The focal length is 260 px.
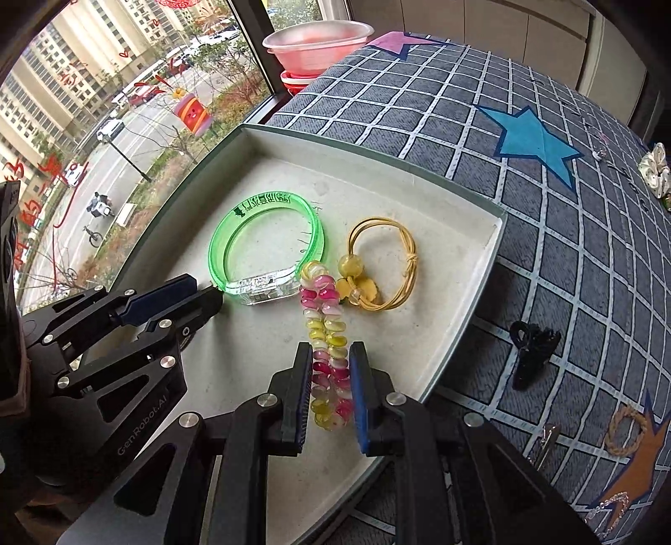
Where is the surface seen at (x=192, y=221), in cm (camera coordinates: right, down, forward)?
(-11.2, -5.3, 18.8)

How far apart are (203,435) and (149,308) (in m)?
0.105

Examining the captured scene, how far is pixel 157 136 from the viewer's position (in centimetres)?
63.9

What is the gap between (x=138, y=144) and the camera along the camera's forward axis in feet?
1.981

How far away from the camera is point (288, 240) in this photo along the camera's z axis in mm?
162

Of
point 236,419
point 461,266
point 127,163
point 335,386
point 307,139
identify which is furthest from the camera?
point 127,163

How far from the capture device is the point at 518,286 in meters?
0.125

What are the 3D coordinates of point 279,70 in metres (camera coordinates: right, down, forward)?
(-0.209, -0.926, 0.805)

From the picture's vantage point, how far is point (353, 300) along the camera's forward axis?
0.428 ft

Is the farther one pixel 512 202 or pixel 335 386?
pixel 512 202

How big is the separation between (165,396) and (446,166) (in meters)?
0.220

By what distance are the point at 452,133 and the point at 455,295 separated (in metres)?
0.149

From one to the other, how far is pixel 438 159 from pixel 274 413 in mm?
196

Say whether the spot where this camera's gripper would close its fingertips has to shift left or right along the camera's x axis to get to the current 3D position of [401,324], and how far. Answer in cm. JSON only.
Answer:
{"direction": "right", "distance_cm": 3.7}

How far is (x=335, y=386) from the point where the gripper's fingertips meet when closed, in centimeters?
1.9

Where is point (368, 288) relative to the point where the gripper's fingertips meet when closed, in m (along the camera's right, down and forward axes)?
(0.020, -0.035, 0.005)

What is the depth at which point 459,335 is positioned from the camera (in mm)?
95

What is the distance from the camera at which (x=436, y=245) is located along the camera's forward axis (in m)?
0.141

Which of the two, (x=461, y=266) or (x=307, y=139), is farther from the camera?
(x=307, y=139)

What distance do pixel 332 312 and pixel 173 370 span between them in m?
0.074

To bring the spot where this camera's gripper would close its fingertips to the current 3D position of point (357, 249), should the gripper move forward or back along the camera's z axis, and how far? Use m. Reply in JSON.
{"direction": "forward", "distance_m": 0.021}

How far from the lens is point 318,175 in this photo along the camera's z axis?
0.178 meters

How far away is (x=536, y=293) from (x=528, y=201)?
0.241 feet

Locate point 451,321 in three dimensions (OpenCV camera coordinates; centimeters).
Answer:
(6.5, 1.9, 12.4)

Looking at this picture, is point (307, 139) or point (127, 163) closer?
point (307, 139)

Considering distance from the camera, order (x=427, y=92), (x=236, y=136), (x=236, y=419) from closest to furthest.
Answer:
(x=236, y=419) → (x=236, y=136) → (x=427, y=92)

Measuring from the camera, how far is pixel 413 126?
0.609ft
